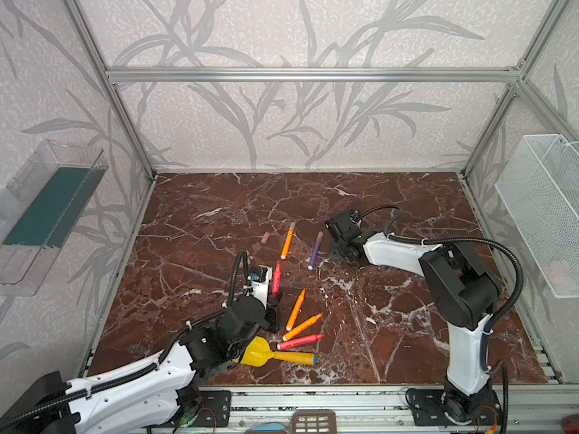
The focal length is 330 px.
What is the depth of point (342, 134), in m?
1.161
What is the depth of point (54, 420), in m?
0.419
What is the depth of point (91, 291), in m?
0.935
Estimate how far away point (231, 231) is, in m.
1.073
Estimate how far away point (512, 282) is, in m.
1.010
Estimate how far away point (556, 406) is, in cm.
76.9
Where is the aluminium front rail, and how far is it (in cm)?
(557, 422), 74.0 cm
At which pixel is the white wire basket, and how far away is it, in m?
(572, 250), 0.785 m
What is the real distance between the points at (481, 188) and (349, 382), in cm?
84.2
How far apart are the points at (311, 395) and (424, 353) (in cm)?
30.1
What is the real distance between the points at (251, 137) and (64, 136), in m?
0.546
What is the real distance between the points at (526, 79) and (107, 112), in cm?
124.1
